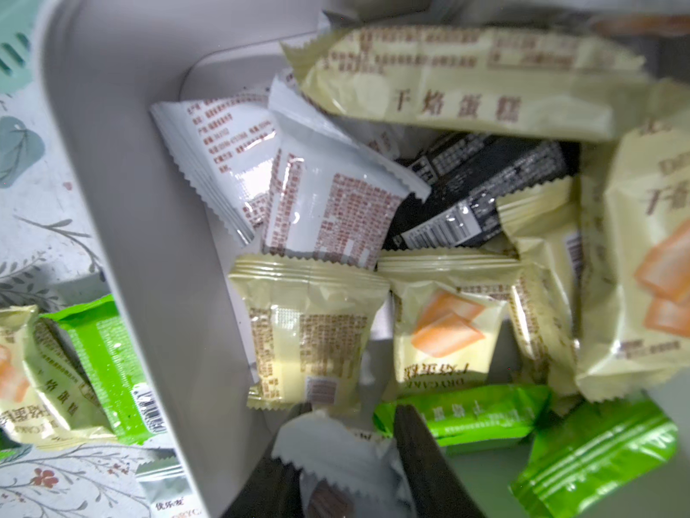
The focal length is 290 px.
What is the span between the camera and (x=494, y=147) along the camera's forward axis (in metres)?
0.10

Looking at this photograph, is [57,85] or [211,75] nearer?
[57,85]

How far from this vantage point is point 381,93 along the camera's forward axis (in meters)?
0.07

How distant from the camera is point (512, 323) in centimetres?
12.6

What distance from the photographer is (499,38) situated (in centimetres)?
6.3

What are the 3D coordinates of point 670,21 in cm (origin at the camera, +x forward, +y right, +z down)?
(6.9, 8.3, -5.6)

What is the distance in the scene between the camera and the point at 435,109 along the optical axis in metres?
0.07

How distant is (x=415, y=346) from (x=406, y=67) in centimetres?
9.5

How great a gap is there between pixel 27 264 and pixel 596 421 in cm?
25.7

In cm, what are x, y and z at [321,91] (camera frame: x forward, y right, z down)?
(7.2, -0.6, -3.9)

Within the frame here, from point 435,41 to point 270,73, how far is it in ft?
0.23

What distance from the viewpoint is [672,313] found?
0.08m

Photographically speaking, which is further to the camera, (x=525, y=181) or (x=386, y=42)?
(x=525, y=181)

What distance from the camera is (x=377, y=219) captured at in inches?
3.84

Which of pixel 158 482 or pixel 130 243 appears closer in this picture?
pixel 130 243

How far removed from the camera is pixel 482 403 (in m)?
0.12

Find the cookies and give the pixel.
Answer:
(309, 336)

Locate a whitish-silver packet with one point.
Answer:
(336, 453)

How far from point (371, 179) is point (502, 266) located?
2.34 inches
